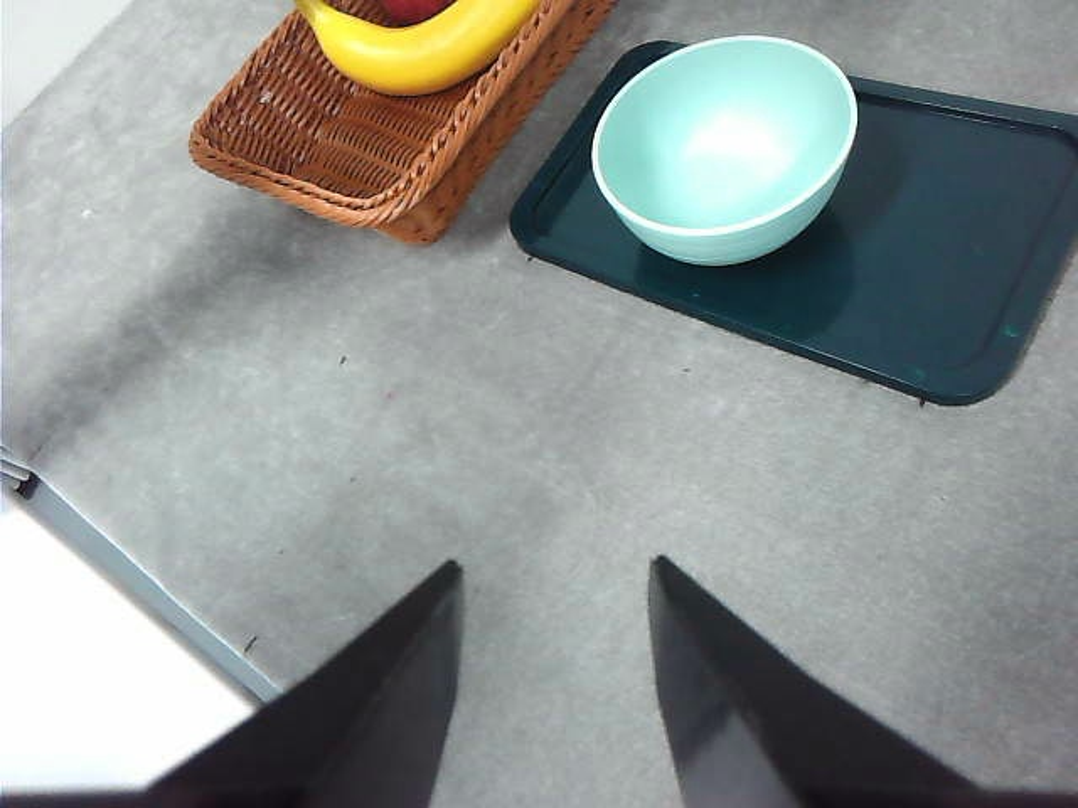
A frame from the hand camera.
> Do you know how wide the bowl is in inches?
4.8 in
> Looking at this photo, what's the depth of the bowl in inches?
15.9 in
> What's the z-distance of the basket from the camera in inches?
19.8 in
